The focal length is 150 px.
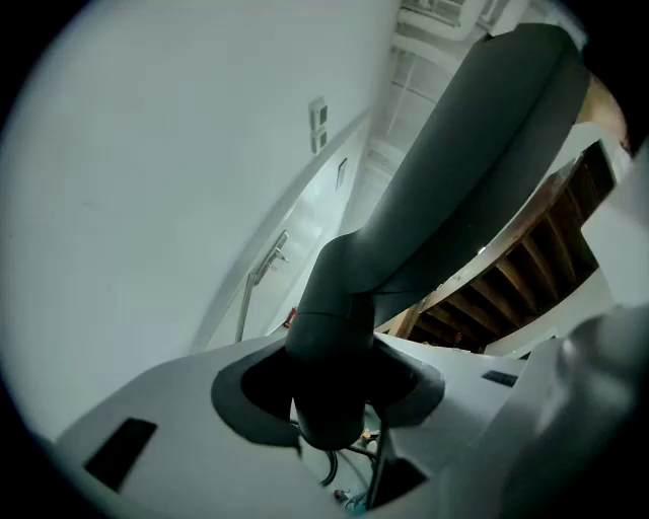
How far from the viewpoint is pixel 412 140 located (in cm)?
100.2

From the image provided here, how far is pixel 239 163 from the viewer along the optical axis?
0.974 ft

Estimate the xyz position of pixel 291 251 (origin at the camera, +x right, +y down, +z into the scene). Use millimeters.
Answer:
(-239, -41, 1030)

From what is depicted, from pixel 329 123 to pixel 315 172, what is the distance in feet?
0.710

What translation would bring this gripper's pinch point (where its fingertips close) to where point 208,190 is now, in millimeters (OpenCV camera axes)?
(-258, -197, 151)

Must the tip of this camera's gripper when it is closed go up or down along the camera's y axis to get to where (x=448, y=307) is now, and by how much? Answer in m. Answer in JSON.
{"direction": "down", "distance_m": 0.493}

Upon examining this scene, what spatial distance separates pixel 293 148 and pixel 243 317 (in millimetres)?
692

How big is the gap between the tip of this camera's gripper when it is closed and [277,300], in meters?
1.382

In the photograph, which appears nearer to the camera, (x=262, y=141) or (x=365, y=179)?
(x=262, y=141)

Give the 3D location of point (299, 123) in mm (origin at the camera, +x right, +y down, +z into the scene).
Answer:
(-82, -413, 375)

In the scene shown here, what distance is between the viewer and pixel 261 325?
127.0cm

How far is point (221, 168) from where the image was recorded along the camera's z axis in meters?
0.261

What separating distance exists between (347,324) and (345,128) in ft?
3.039

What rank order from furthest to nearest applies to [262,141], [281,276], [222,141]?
[281,276] > [262,141] > [222,141]

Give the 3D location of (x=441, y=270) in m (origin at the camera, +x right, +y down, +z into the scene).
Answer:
(0.052, 0.006, 0.059)

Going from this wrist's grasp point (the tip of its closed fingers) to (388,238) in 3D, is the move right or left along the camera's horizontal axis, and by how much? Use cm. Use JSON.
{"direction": "right", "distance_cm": 2.0}

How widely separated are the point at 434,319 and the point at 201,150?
2.242 metres

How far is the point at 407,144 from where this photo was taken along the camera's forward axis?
1.050m

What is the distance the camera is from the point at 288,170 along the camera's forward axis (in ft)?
1.605

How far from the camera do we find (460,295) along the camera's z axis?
1196 mm

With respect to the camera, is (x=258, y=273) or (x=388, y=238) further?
(x=258, y=273)

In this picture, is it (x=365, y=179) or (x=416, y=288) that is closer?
(x=416, y=288)

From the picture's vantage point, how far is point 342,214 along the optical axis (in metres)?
2.126

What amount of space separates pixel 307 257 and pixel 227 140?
1407 mm

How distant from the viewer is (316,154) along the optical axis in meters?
0.586

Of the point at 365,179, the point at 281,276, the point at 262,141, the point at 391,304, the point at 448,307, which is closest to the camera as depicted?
the point at 391,304

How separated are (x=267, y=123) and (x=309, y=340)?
0.444 metres
